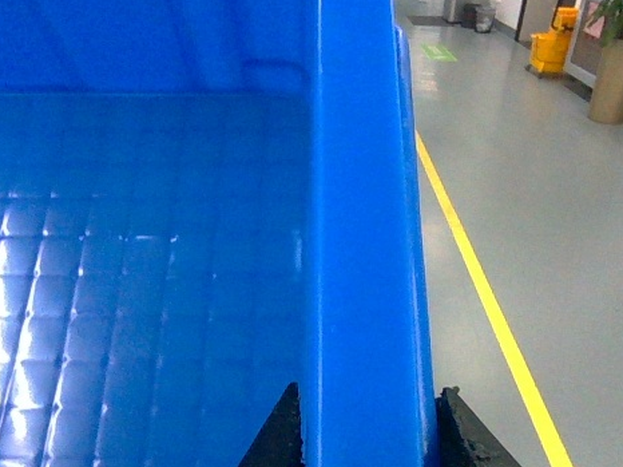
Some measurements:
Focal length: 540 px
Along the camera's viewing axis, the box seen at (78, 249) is 25.6 centimetres out.
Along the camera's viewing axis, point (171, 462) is 20.7 centimetres out.
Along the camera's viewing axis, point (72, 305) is 23.7 centimetres out.
